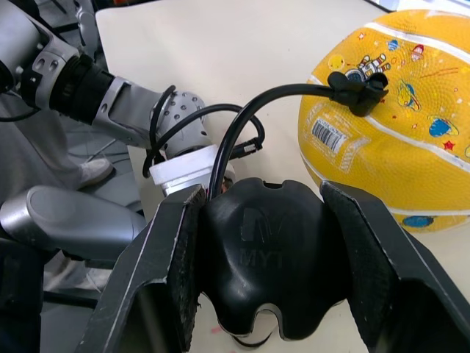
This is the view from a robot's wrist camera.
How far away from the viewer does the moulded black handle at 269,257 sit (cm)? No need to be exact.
Close to 7 centimeters.

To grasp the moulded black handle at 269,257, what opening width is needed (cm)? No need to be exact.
I'd estimate 4 centimeters.

